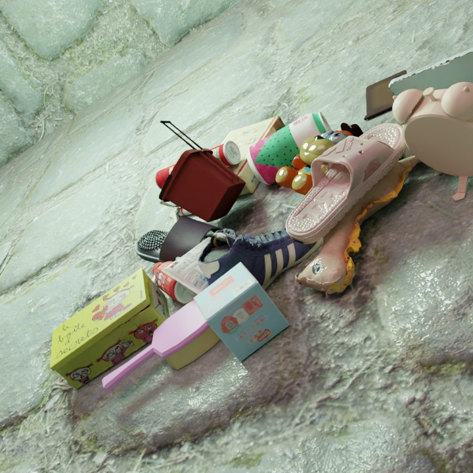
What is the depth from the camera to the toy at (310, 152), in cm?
109.5
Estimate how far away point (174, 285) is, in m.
1.096
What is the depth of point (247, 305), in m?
0.851
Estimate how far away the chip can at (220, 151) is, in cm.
133.5
